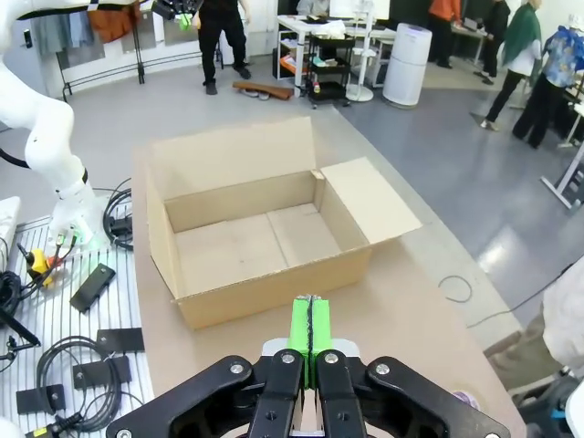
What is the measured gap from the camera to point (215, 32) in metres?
2.770

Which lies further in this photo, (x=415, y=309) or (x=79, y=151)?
(x=79, y=151)

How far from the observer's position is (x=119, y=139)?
2591 mm

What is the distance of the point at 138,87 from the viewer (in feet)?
11.159

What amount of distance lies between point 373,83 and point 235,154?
3.279 m

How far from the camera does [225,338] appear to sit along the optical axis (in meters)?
0.565

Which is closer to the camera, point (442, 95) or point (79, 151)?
point (79, 151)

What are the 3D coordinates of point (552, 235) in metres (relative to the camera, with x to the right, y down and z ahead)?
(2.088, 0.067, 2.085)

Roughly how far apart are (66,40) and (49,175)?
3.511m

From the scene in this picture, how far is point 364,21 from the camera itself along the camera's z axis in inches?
116.13

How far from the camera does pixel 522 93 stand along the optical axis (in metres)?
3.865

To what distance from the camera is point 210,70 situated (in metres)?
3.057

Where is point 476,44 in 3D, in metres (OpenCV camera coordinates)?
(3.401, -3.395, 4.798)

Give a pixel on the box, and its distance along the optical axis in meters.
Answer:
(275, 286), 0.555 meters

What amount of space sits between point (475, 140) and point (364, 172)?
2.895 metres

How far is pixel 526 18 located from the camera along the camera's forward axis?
1967 mm

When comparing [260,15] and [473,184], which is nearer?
[473,184]

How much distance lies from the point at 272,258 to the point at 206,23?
2.926 m
